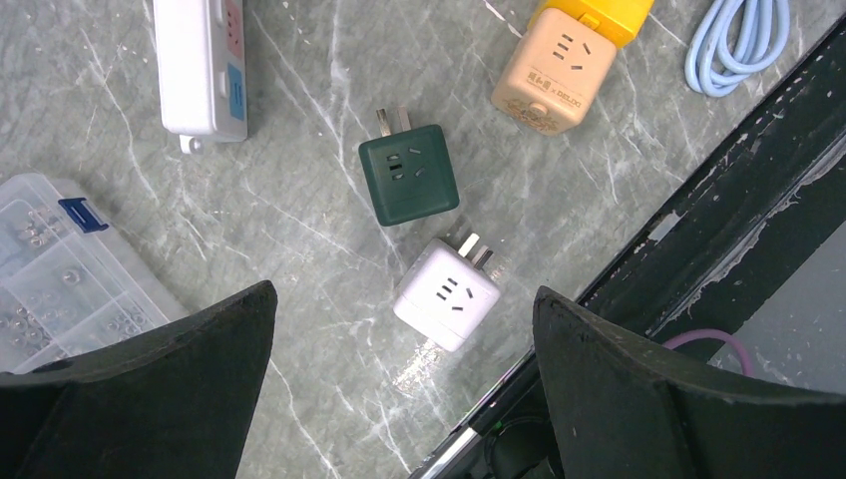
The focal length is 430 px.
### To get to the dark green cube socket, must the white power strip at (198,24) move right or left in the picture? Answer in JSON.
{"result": "right"}

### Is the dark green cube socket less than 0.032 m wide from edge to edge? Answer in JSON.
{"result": false}

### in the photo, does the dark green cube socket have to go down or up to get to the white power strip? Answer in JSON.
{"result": "up"}

